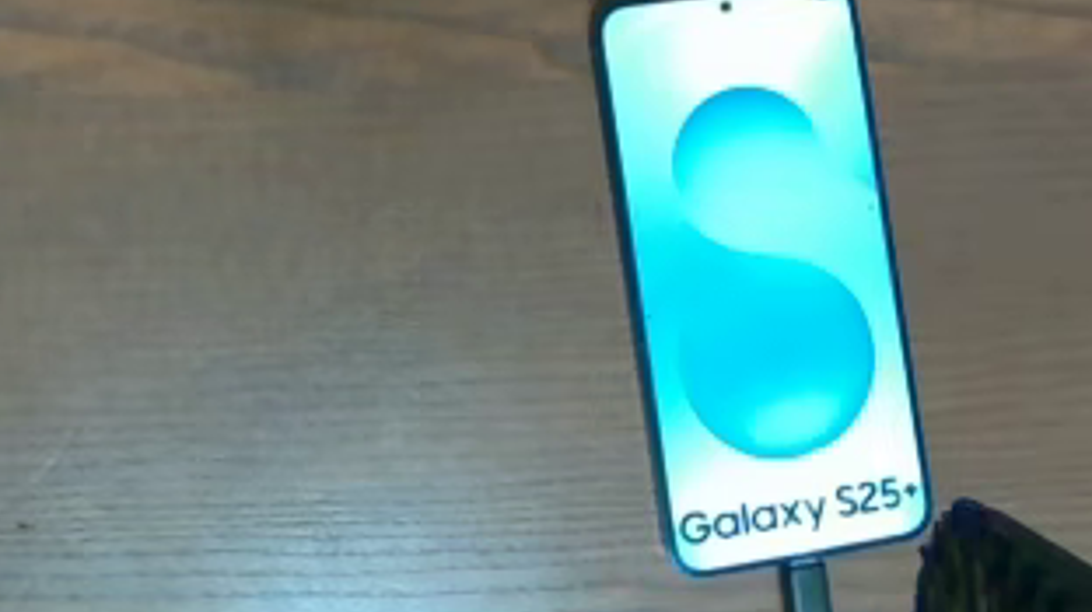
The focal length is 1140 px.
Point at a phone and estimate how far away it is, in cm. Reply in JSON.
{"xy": [726, 54], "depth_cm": 31.3}
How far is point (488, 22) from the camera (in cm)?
31.5
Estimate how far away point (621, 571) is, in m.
0.311
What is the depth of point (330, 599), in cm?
30.2
